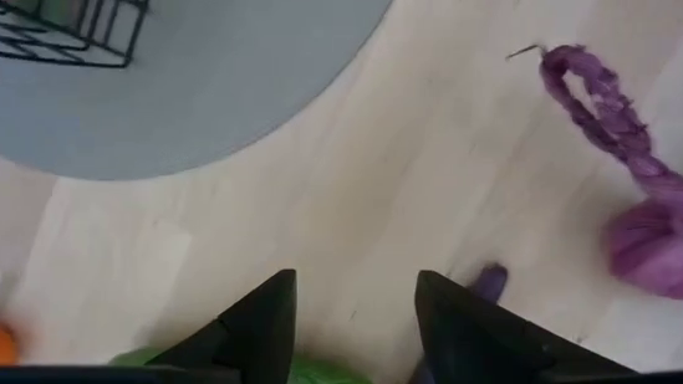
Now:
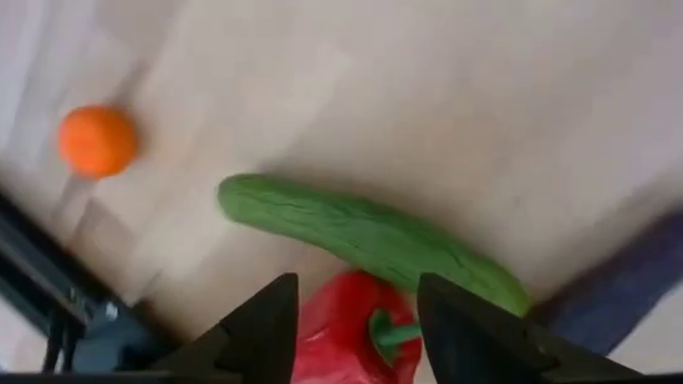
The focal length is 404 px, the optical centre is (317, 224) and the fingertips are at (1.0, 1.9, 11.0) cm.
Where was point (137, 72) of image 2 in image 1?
[6, 284]
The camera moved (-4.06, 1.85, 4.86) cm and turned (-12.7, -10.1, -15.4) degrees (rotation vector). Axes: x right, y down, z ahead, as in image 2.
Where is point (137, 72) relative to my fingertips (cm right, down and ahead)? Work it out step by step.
Same point in image 1: (6, 284)
Lens distortion: small
Corrected for the turn = (6, 284) rotated by (12.7, 10.1, 15.4) degrees = (110, 125)
Disparity in y = 125 − 72 = 53 px
Pixels from centre = 125 − 224 = -99 px
Depth = (focal length × move down − pixels from centre × move ahead) ÷ disparity = (404 × 1.85 − (-99) × 4.86) ÷ 53 = (747.4 − (-481.14)) ÷ 53 = 1228.54 ÷ 53 = 23.2 cm
Right of the camera = (x − centre x) × depth ÷ focal length = (137 − 317) × 23.2 ÷ 404 = -10.3 cm
Down from the camera = (y − centre y) × depth ÷ focal length = (72 − 224) × 23.2 ÷ 404 = -8.7 cm
Offset = (right, down, depth) − fingertips = (-10.3, -8.7, 23.2) − (1.0, 1.9, 11.0) = (-11.3, -10.6, 12.2) cm
Between the fingers? no
